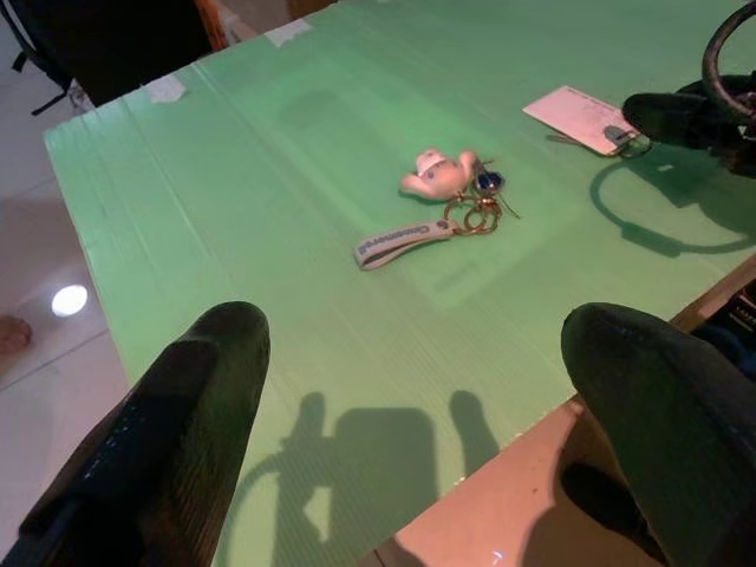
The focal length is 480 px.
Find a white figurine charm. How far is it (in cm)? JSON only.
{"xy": [442, 177], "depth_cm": 31.5}
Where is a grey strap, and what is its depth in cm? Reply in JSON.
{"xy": [376, 251], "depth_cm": 29.5}
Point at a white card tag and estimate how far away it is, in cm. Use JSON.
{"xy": [594, 123], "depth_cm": 36.4}
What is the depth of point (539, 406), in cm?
24.7
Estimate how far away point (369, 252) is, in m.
0.295
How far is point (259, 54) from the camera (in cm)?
47.3
